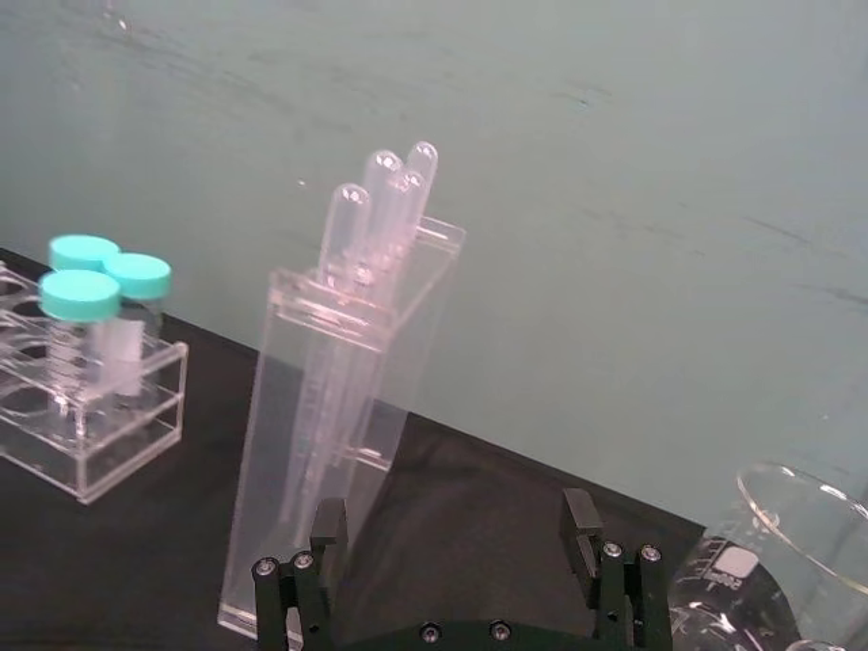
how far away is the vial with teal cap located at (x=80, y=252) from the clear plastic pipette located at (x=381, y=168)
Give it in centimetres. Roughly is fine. 21
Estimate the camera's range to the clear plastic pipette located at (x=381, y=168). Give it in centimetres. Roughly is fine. 20
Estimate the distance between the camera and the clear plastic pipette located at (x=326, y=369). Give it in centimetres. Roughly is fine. 20
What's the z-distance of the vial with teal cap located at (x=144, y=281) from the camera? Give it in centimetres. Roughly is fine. 29
